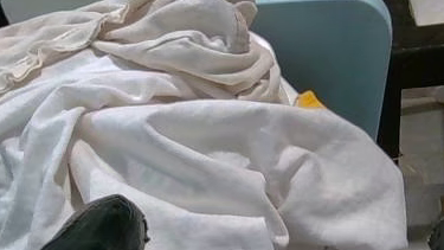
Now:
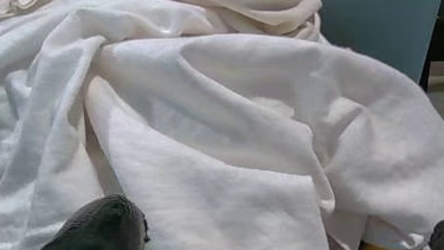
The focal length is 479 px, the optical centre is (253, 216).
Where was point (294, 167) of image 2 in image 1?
[248, 210]
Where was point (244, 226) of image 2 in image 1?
out of view
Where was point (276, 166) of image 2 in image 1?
[234, 210]
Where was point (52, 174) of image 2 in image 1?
[43, 228]
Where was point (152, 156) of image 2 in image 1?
hidden
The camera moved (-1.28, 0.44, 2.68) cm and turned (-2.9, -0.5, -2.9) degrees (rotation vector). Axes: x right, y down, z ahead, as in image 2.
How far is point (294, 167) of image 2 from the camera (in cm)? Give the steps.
In image 1: (248, 210)
Lens distortion: small
With the camera's turn undone = (248, 210) rotated by (2.9, 0.5, 2.9) degrees = (253, 186)
Parallax in x = 253 − 294 = -41 px
Pixels from centre = 253 − 253 = 0 px
Depth = (focal length × move right − pixels from centre × move ahead) ÷ parallax = (479 × (-1.28) − 0 × 2.68) ÷ (-41) = (-613.12 − 0) ÷ (-41) = -613.12 ÷ (-41) = 15.0 cm
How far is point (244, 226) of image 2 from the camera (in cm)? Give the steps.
In image 1: out of view, so can't triangulate
Depth ≈ 14.6 cm
